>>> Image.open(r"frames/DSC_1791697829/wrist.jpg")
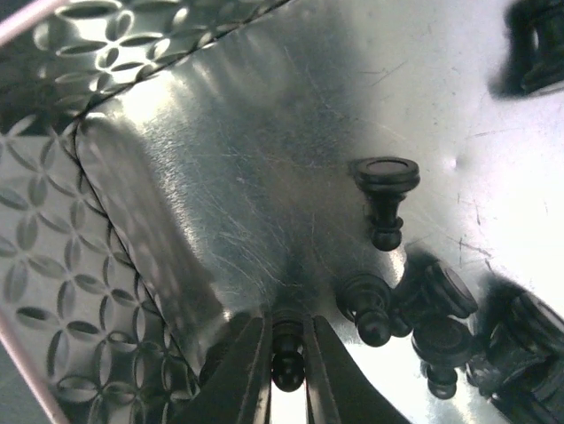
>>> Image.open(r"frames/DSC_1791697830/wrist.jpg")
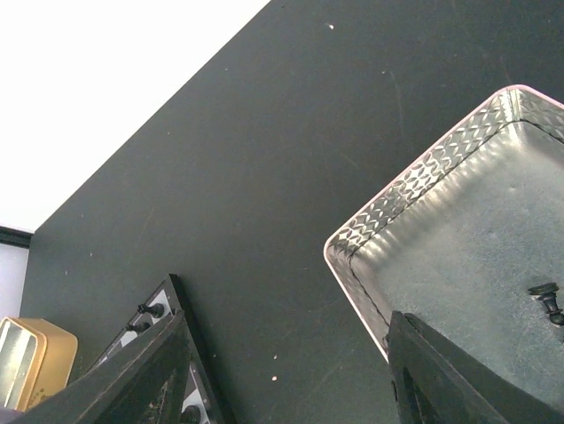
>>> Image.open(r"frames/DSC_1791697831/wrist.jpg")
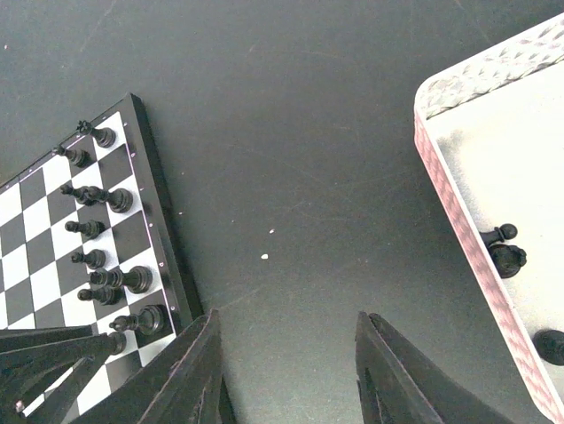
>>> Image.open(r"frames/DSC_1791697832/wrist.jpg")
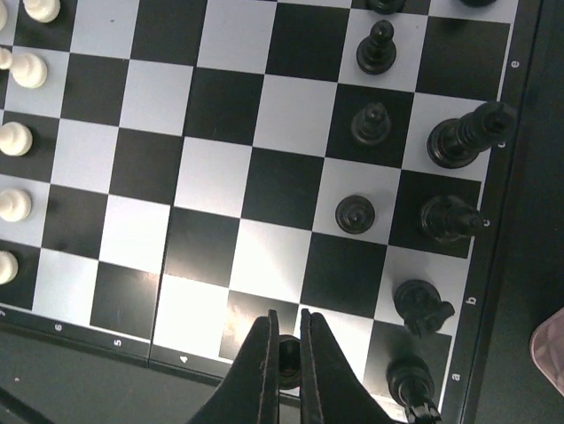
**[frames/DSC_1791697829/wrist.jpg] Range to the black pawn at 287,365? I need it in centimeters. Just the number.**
8.8

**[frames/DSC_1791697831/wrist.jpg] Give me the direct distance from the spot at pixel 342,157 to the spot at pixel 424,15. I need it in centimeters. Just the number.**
10.8

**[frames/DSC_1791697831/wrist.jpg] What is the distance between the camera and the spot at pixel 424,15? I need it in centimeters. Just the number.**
22.8

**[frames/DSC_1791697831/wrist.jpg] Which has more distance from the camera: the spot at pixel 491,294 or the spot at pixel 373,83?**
spot at pixel 373,83

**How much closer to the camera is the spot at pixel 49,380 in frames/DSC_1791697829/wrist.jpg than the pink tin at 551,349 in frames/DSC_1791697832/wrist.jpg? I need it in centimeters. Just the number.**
7.1

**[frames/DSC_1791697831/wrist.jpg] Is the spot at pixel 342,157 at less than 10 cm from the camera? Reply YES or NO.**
NO

